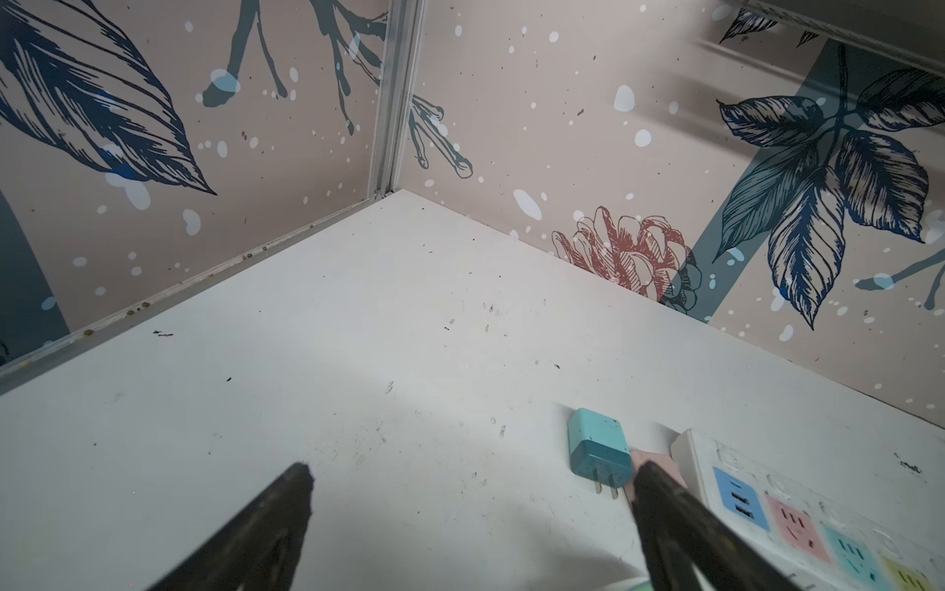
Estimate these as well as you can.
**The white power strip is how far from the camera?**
About 24.0 centimetres

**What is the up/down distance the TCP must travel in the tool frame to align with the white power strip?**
Down by 17.9 centimetres

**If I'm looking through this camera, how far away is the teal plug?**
About 25.1 centimetres

